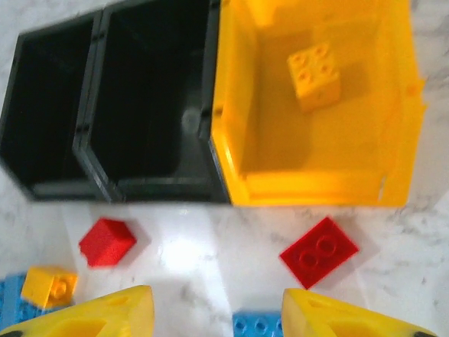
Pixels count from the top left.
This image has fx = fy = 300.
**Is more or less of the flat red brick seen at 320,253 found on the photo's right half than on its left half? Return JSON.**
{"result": "more"}

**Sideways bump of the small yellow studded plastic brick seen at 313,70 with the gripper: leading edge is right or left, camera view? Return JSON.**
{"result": "right"}

